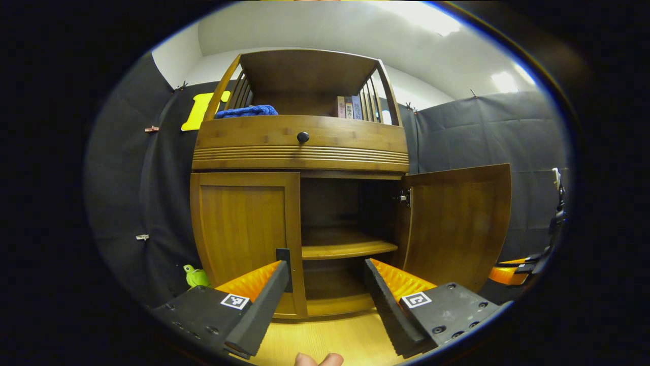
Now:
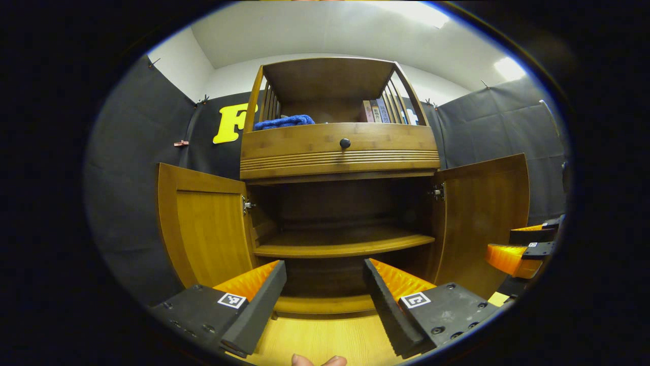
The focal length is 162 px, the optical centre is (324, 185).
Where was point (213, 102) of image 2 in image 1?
[190, 89]
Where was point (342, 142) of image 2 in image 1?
[300, 136]
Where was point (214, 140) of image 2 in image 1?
[182, 127]
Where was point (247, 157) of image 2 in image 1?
[201, 146]
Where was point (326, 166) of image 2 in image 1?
[280, 161]
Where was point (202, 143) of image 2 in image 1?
[171, 129]
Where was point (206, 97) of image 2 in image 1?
[184, 84]
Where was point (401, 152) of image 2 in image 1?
[366, 151]
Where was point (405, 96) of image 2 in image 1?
[383, 97]
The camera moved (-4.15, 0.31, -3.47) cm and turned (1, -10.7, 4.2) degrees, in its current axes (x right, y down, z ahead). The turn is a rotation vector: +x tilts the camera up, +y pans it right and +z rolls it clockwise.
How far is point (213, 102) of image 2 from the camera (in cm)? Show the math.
Same point in image 1: (190, 89)
Lens distortion: too large to triangulate
Depth ≈ 83.1 cm
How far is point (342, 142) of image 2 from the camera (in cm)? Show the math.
Same point in image 1: (300, 136)
Lens distortion: too large to triangulate
Depth ≈ 38.6 cm
